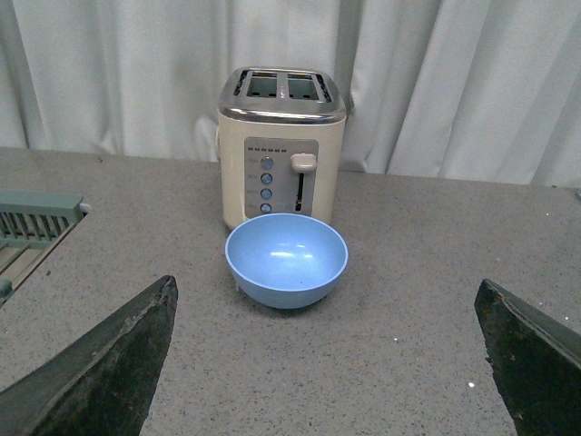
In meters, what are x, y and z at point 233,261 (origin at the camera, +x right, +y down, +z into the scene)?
(-0.063, 0.042, 0.408)

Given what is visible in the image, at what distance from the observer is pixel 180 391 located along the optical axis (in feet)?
1.034

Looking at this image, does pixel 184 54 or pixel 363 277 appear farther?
pixel 184 54

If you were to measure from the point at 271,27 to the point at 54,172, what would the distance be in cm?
46.0

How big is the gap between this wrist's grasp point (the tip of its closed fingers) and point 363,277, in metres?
0.371

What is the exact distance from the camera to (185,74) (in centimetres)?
62.8

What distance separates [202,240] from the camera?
0.505m

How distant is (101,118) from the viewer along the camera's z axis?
0.688 m

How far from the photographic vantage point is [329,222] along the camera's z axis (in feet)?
1.690

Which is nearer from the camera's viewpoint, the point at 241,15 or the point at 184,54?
the point at 241,15

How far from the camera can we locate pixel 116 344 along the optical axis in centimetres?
7.1

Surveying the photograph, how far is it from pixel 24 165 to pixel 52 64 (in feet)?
0.627

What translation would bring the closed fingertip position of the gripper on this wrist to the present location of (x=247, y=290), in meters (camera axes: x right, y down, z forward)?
(-0.054, 0.050, 0.270)

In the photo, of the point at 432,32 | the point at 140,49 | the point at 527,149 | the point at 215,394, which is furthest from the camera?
the point at 527,149

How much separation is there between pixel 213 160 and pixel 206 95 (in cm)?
12.4

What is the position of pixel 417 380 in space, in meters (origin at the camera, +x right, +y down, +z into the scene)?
(0.120, 0.148, 0.339)

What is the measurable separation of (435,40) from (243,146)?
0.369 meters

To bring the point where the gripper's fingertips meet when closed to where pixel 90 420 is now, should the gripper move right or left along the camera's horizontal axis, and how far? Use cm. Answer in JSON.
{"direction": "left", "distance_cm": 4.6}

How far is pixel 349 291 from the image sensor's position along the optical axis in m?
0.437

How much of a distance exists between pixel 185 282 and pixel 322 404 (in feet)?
0.694

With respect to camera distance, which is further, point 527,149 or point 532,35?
point 527,149

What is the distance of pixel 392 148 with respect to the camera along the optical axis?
69.0cm

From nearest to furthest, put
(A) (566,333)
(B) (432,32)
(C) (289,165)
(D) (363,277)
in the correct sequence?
1. (A) (566,333)
2. (C) (289,165)
3. (D) (363,277)
4. (B) (432,32)

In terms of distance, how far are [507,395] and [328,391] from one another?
262 mm

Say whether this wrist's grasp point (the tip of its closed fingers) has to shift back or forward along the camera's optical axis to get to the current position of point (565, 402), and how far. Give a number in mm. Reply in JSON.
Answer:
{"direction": "back", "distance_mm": 32}

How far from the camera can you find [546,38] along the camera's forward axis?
1.855 feet

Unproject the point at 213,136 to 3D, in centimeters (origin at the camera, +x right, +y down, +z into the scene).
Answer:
(-14.6, -16.6, 69.5)
